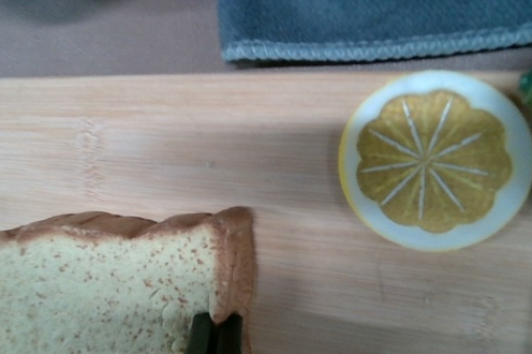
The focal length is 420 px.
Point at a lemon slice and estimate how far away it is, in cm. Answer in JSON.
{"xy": [438, 157], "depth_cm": 13.2}
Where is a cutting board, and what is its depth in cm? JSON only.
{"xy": [432, 333], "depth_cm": 14.7}
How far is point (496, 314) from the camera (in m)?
0.14
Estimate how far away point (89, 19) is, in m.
0.18
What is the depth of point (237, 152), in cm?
15.9
